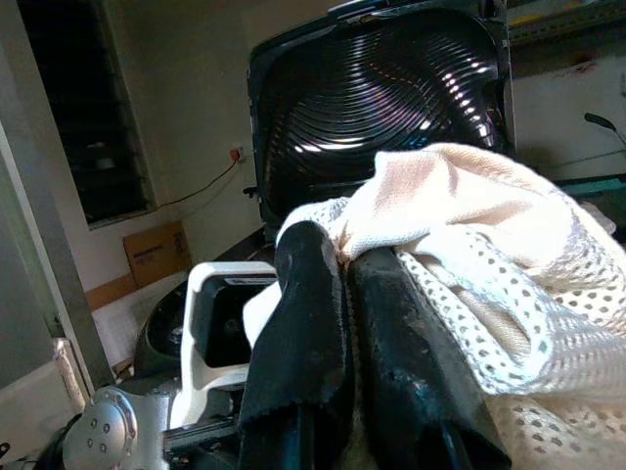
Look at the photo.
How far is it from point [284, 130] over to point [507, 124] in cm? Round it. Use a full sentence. In the real scene, point [284, 130] and point [507, 124] are separated by 40 centimetres, point to point.
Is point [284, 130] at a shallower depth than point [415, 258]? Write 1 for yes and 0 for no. 0
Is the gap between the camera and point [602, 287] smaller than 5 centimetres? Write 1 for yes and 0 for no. 0
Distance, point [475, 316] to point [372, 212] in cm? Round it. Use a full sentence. Point [372, 212] lies at a distance from point [475, 316] of about 3 centimetres.
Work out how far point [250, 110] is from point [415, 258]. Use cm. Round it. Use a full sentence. A straight line from point [250, 110] to point [415, 258] would be 79 centimetres long.
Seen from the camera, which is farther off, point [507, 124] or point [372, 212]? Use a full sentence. Ranking point [507, 124] and point [372, 212] by depth, the farther comes out as point [507, 124].
